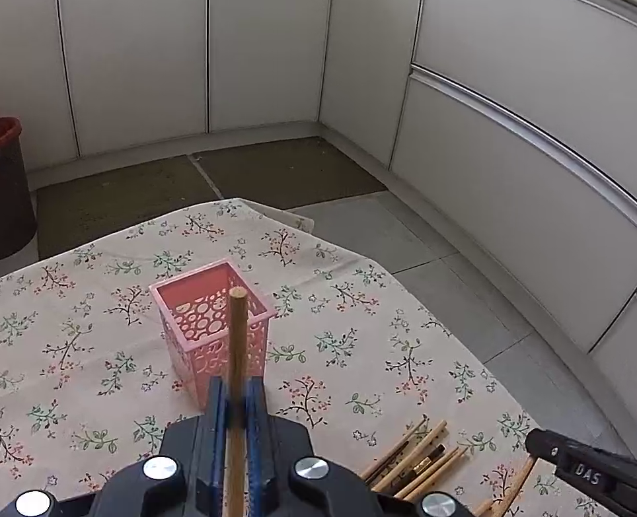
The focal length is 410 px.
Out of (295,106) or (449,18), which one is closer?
(449,18)

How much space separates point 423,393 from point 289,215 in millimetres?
398

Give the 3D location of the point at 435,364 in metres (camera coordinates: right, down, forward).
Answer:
(0.131, 0.113, 0.426)

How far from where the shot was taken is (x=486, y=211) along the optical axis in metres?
0.91

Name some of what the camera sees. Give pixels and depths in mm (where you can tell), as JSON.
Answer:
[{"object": "floral cloth", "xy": [40, 360], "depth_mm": 337}, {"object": "bamboo chopstick", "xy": [237, 366]}, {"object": "pink perforated basket", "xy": [212, 333]}]

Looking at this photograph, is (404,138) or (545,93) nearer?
(545,93)

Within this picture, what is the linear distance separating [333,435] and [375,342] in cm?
12.4

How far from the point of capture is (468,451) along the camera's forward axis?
348 millimetres

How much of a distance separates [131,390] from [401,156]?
0.97 m

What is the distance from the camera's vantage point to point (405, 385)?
40.0cm

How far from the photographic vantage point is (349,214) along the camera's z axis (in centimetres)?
112.2

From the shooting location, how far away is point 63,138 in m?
0.96

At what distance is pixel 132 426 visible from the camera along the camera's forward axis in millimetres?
312

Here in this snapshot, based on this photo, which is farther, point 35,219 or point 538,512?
point 35,219

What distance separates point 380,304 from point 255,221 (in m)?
0.20

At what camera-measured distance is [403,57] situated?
98.4 cm

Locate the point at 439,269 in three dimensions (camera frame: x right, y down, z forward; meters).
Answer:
(0.308, 0.023, 1.001)

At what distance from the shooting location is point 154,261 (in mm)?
463
